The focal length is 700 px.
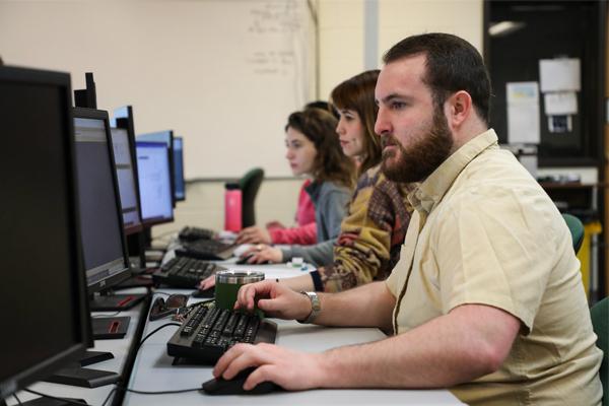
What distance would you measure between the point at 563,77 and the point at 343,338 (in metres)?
4.18

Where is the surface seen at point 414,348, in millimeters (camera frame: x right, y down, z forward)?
(164, 217, 1039)

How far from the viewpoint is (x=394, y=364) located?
41.1 inches

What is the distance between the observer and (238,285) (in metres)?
1.48

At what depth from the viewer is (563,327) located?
122 centimetres

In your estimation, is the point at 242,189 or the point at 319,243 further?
the point at 242,189

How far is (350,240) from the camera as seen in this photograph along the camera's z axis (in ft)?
6.63

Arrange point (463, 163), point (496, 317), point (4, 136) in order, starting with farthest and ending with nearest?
point (463, 163)
point (496, 317)
point (4, 136)

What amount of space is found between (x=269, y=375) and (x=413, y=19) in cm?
407

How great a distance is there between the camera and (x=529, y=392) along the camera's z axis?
120 cm

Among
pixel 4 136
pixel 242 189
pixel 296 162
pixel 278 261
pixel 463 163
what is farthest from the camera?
pixel 242 189

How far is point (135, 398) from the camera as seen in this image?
1045 mm

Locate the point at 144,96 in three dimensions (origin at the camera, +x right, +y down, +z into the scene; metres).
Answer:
(-1.06, -0.70, 4.61)

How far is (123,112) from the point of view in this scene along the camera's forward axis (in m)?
2.18

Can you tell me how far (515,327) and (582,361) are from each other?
0.82 feet

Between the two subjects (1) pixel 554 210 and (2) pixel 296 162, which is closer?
(1) pixel 554 210

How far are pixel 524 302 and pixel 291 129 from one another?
230 cm

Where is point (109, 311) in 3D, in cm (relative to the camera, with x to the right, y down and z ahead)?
(-49, 27, 174)

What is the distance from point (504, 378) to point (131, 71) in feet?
12.6

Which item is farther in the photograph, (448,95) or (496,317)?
(448,95)

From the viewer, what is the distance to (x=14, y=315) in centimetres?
80

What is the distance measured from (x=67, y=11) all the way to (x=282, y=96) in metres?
1.49

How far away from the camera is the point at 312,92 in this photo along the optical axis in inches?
186
